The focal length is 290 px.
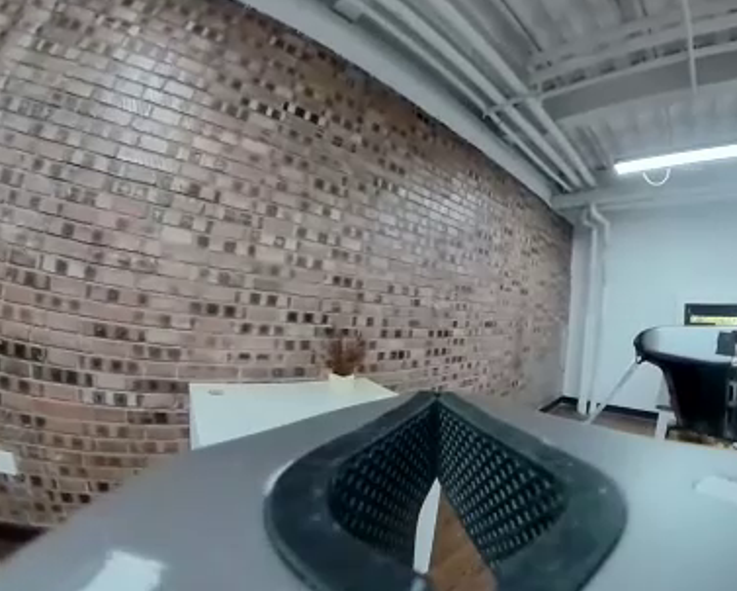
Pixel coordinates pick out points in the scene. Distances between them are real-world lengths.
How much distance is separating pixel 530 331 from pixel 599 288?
1.09 m

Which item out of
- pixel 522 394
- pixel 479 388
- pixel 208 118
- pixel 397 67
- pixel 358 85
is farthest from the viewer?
pixel 522 394

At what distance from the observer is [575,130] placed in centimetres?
206.6

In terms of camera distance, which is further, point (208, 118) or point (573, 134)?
point (573, 134)

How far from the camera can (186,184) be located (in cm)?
99.1

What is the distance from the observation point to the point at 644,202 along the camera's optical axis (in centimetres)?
197.7

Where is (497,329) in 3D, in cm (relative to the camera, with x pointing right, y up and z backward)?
(99.3, -28.6, -215.4)

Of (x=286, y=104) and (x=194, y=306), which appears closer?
(x=194, y=306)

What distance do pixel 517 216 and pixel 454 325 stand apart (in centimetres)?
121.9

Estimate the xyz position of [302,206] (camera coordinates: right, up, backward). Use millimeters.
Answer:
(-297, 381, -1254)

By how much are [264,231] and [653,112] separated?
305.8cm

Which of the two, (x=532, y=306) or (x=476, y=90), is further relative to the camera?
(x=532, y=306)

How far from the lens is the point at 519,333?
2350mm

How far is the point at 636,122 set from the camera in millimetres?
1654

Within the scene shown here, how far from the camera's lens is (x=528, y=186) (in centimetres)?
237.3

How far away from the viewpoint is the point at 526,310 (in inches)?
95.10

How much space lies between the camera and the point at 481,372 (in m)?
2.06

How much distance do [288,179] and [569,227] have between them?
342.4 centimetres

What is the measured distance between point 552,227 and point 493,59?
2.13 meters

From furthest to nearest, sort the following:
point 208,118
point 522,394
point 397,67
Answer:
point 522,394 → point 397,67 → point 208,118

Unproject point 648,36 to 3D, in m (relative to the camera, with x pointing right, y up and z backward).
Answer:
(1.444, 1.382, -0.758)

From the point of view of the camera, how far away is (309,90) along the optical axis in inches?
47.05

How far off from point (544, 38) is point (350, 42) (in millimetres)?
1259
